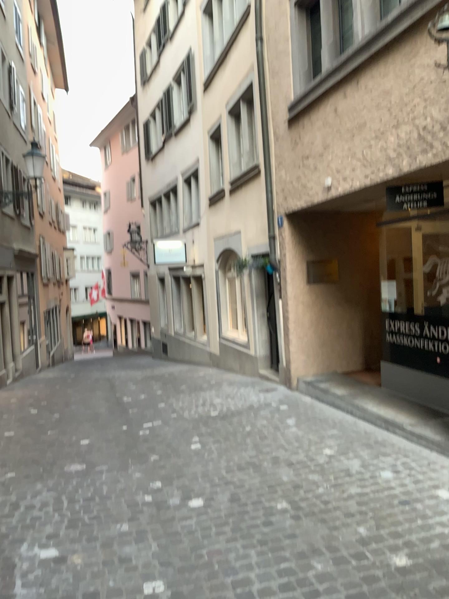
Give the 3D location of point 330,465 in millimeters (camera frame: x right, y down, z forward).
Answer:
(852, 1370, 4109)

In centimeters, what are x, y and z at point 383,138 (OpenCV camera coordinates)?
(144, -145, 459)

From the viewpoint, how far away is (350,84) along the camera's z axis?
194 inches

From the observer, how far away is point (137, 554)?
2963 mm

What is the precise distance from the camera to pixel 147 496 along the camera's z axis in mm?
3812

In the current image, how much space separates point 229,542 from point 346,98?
13.6 feet

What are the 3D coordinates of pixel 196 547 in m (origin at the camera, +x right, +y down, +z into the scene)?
(-0.17, 1.50, 3.02)

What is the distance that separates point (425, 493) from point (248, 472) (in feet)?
4.49

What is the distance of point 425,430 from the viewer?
472cm

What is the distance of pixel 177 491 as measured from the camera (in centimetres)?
387

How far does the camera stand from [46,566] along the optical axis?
285cm

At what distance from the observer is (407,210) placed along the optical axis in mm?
4879

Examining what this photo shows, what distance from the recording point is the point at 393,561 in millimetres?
2693

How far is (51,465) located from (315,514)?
250cm

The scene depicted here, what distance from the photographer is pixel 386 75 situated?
4.50 metres
